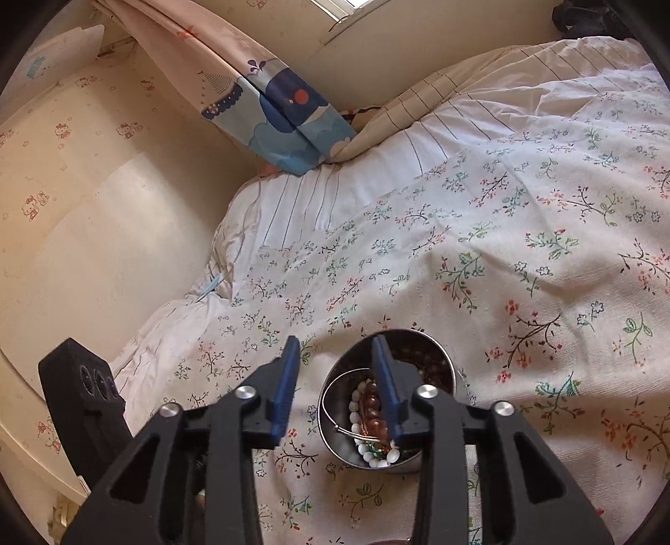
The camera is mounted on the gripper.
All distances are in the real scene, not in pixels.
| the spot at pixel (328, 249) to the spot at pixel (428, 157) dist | 26.1 centimeters. |
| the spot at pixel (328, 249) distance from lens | 45.4 centimeters. |
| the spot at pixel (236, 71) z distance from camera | 61.9 centimeters. |
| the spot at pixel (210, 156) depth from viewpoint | 97.4 centimeters. |
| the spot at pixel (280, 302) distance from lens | 42.0 centimeters. |
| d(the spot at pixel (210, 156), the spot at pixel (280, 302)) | 95.0 centimeters. |
